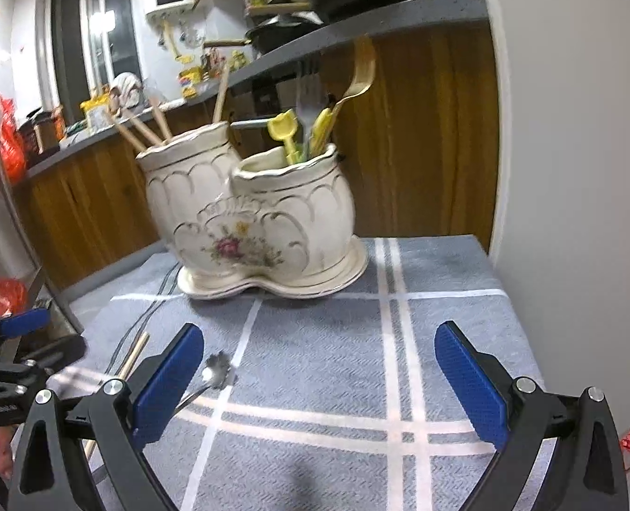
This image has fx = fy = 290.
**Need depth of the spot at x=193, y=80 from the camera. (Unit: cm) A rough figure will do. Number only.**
146

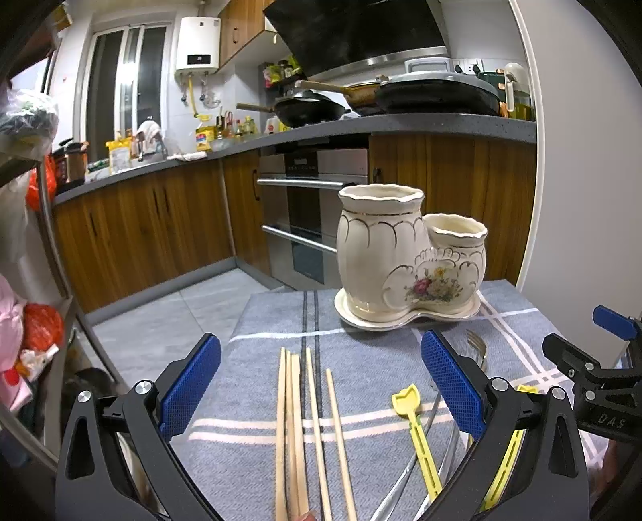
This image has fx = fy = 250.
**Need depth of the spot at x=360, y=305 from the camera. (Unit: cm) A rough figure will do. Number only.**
26

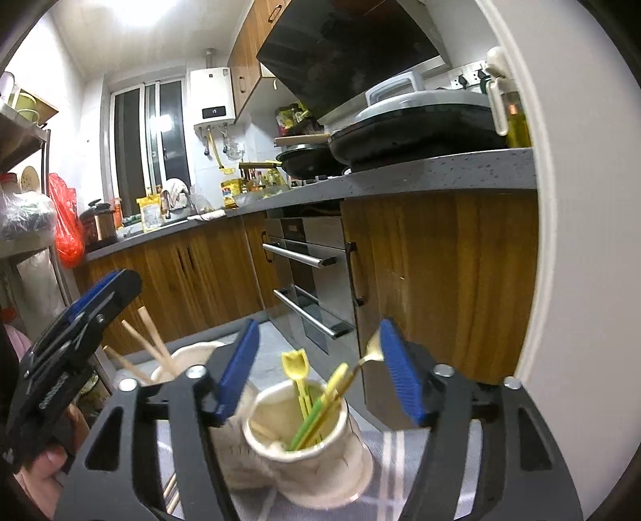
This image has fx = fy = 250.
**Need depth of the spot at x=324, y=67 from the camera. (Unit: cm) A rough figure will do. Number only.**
90

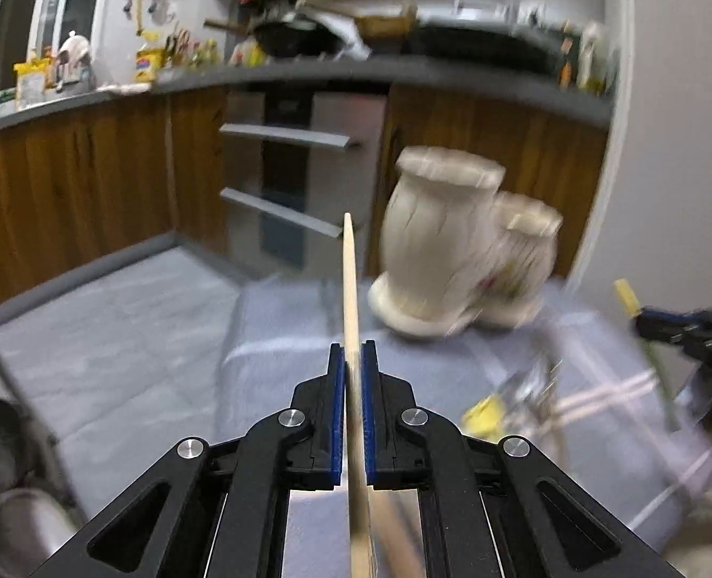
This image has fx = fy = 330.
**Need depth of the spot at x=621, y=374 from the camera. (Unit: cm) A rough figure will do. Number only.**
26

